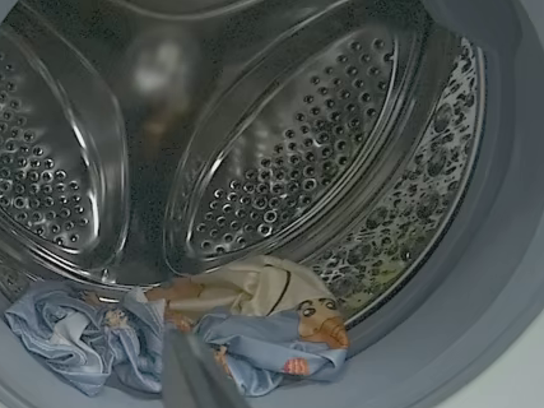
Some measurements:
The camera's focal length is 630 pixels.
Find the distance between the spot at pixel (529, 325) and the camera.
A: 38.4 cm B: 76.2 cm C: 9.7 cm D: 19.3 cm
A: 38.4 cm
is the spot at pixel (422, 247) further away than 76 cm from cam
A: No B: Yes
A: No
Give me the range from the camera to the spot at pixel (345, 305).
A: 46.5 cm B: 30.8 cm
A: 46.5 cm
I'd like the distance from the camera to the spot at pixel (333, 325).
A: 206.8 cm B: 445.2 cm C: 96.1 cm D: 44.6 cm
D: 44.6 cm
